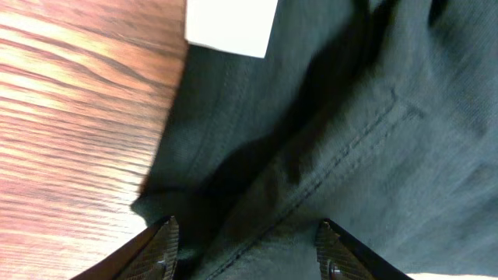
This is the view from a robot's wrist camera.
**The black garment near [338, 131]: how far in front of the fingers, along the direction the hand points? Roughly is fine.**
0.03 m

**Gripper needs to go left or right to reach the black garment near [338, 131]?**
Right

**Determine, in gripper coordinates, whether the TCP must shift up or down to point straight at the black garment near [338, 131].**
Up

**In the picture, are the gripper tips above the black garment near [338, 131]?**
No

